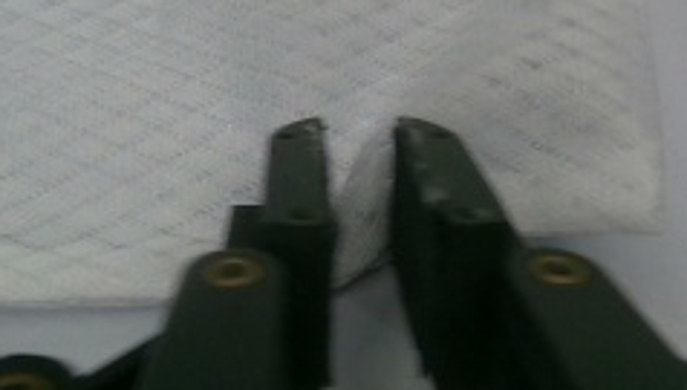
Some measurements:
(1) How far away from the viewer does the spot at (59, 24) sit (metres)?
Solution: Somewhere near 0.128 metres.
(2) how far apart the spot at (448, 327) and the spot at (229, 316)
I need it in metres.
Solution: 0.027 metres or so.
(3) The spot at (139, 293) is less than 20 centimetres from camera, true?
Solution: yes
